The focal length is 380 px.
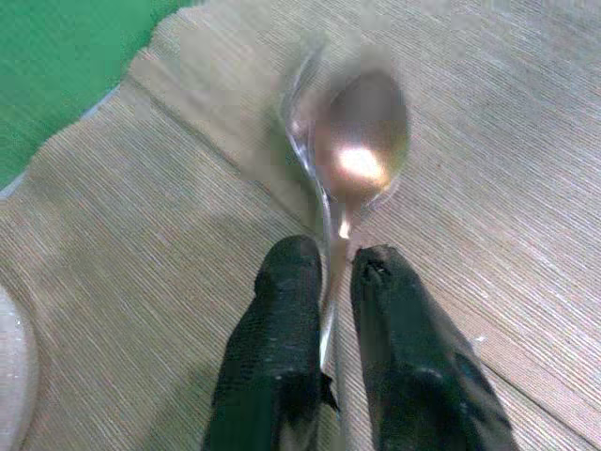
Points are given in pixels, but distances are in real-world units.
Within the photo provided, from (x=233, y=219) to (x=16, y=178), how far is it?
0.101 meters

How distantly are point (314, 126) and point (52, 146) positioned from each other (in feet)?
0.401

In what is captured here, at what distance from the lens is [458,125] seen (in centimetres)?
16.3

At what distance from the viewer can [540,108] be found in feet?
0.540

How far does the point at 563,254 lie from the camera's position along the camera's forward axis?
143 mm

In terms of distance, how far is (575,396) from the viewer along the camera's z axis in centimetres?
12.1

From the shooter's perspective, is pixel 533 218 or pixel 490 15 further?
pixel 490 15

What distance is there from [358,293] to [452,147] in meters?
0.100

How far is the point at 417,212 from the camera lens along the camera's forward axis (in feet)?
0.480

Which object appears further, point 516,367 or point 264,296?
point 516,367

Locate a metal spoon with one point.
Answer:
(359, 143)

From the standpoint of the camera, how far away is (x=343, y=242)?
126 mm

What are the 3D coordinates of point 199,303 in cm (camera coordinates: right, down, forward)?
(-3.9, 2.9, 14.4)

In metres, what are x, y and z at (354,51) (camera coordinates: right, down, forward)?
(0.024, -0.080, 0.174)

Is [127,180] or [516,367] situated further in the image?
[127,180]

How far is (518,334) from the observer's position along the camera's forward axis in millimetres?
132

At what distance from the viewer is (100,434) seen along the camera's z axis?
0.438 ft

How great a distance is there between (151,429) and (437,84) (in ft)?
0.590
